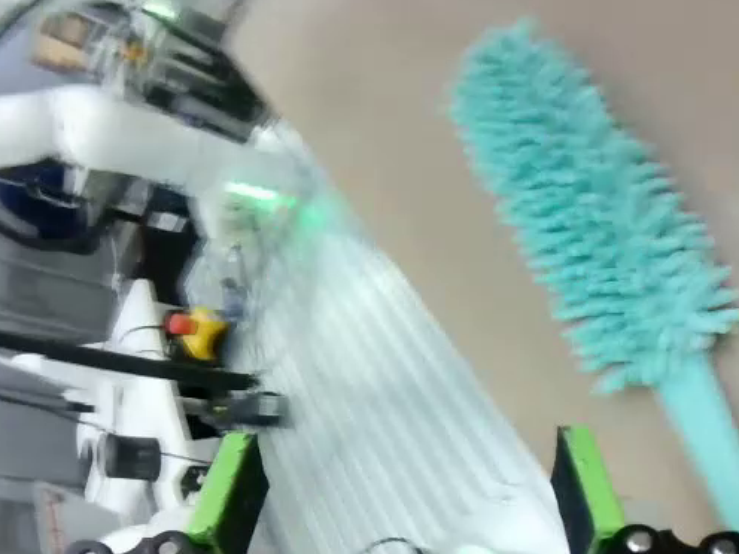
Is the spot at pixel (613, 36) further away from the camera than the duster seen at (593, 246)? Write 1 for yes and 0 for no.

1

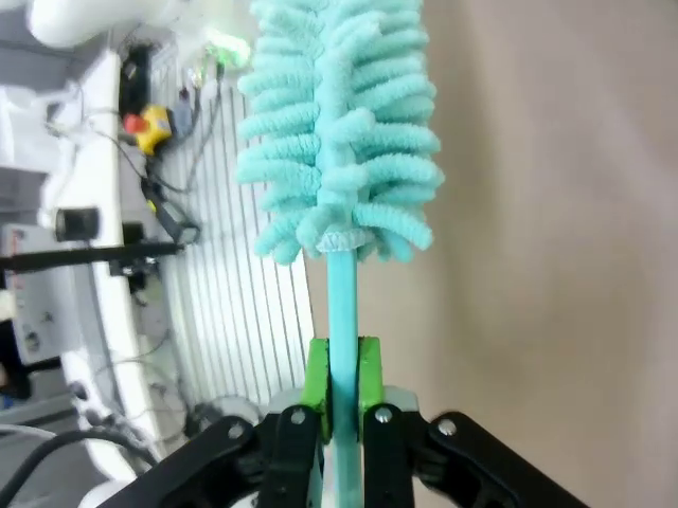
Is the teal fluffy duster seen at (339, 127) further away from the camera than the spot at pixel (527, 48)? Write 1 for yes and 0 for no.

0

